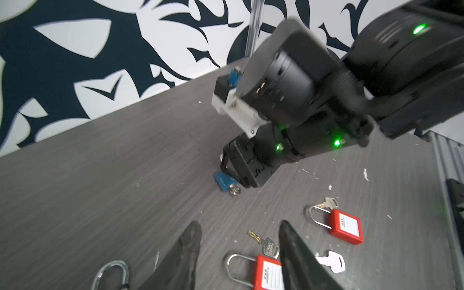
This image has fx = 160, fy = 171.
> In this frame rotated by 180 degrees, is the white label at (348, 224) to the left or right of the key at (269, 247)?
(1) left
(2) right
1
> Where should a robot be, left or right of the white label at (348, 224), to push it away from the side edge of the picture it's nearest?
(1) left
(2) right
2
